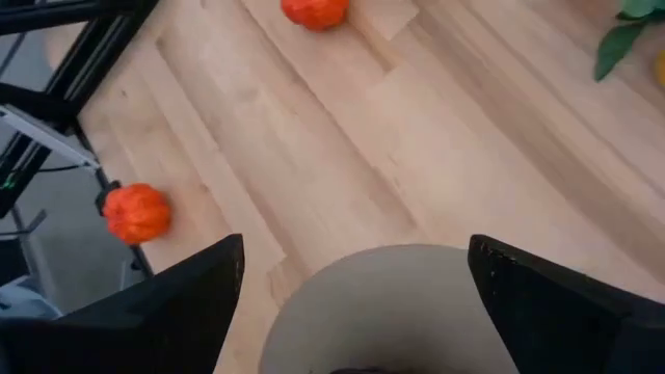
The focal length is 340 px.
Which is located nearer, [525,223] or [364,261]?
[525,223]

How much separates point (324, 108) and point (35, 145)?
0.535 metres

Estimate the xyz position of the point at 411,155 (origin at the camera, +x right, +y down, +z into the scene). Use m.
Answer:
(0.081, -0.034, 0.331)

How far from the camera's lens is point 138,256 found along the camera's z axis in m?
0.483

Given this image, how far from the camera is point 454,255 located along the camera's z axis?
12.27 inches

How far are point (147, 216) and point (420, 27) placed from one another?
38.2 centimetres

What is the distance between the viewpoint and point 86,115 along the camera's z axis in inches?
21.39

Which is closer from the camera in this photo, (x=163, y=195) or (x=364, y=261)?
(x=364, y=261)

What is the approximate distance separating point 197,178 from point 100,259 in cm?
164.5

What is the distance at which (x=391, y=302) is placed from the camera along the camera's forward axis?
0.333 meters

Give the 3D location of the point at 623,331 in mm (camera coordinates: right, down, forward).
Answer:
(50, 24, 57)

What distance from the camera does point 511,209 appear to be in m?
0.295

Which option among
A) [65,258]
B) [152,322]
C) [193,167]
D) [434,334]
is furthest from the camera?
[65,258]

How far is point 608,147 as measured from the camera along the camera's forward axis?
10.55 inches

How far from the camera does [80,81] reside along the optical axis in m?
0.525

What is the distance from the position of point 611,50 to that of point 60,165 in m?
0.745

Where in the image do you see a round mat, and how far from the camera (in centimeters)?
[390, 301], 33.4 centimeters

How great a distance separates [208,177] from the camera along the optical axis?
0.435m
